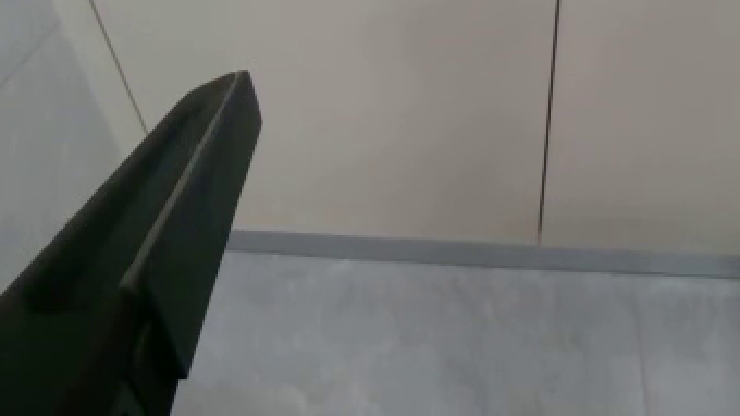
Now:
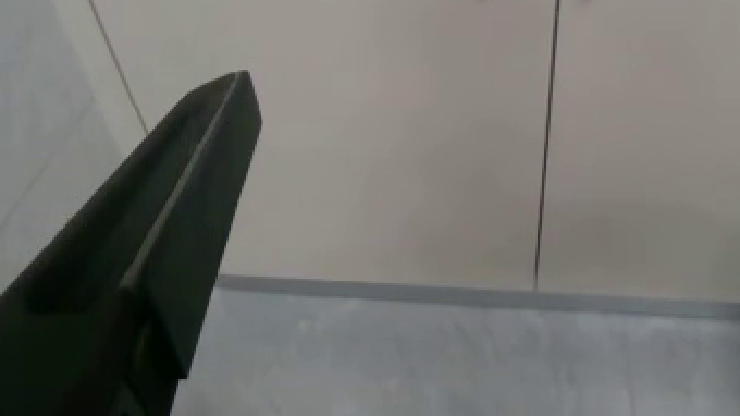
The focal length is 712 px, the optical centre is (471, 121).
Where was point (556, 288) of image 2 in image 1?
[560, 243]
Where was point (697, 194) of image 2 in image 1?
[715, 132]
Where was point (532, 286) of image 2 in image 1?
[535, 240]
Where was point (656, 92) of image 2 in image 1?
[673, 10]
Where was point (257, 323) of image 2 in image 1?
[242, 283]
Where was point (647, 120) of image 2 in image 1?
[662, 44]
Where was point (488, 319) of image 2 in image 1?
[488, 279]
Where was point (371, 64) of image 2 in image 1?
out of view
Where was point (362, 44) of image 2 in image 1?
out of view
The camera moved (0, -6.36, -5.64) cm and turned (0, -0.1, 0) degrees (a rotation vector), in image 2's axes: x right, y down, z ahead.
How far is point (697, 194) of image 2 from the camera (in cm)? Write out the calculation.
Same point in image 1: (715, 132)
Lens distortion: small
Corrected for the turn = (715, 132) rotated by (0, 0.1, 0) degrees = (716, 132)
Disparity in y = 132 − 194 = -62 px
Pixels from centre = 132 − 121 = 11 px
Depth = (focal length × move down − pixels from centre × move ahead) / disparity = (712 × (-6.36) − 11 × (-5.64)) / (-62) = (-4528.32 − (-62.04)) / (-62) = -4466.28 / (-62) = 72.0 cm
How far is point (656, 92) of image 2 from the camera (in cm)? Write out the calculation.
Same point in image 1: (673, 10)
Lens distortion: small
Corrected for the turn = (673, 10) rotated by (0, 0.1, 0) degrees = (674, 10)
Disparity in y = 10 − 92 = -82 px
Pixels from centre = 10 − 121 = -111 px
Depth = (focal length × move down − pixels from centre × move ahead) / disparity = (712 × (-6.36) − (-111) × (-5.64)) / (-82) = (-4528.32 − 626.04) / (-82) = -5154.36 / (-82) = 62.9 cm
